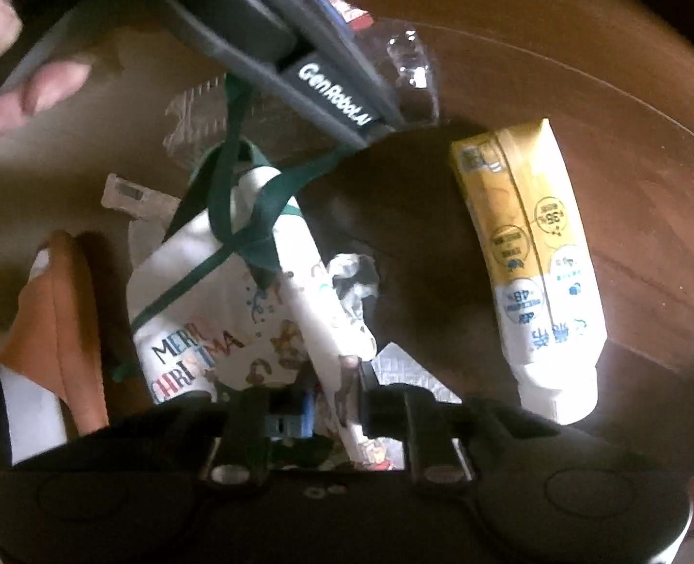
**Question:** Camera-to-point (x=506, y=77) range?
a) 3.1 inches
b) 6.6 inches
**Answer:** b

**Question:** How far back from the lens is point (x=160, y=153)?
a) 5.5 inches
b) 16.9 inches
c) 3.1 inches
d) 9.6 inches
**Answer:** d

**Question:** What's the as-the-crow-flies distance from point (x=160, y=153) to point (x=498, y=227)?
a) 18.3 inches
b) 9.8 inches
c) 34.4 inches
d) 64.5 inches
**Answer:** b

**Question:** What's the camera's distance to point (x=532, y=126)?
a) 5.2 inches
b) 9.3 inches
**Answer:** a

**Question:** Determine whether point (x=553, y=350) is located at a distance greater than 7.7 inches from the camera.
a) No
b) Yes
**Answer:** a

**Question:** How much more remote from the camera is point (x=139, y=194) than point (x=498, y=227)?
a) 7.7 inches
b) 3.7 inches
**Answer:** b

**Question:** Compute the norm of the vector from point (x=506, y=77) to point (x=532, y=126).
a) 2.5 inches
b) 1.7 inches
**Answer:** a

